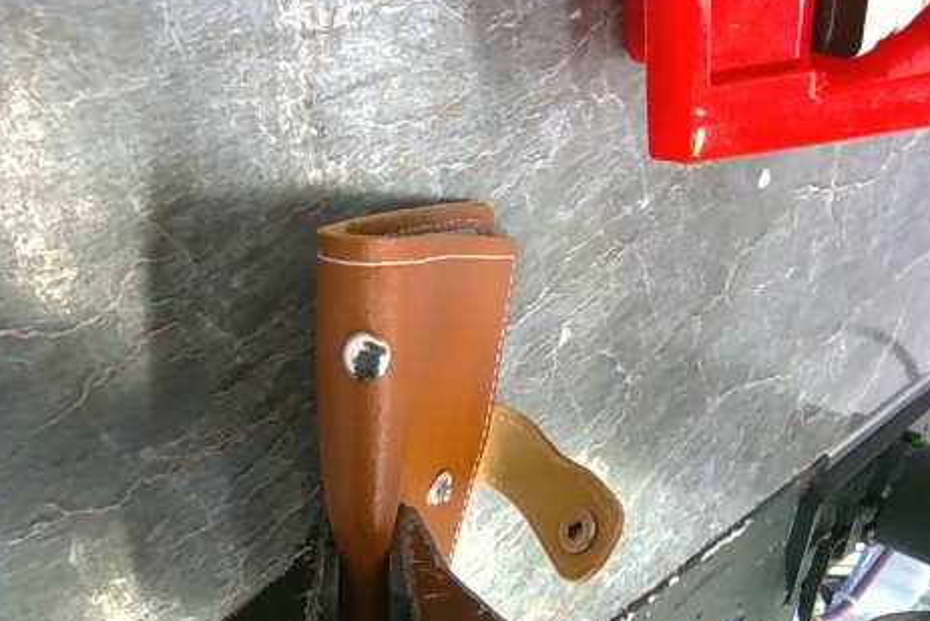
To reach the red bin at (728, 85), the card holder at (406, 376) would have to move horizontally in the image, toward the right.
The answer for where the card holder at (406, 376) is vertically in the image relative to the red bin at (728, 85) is down.
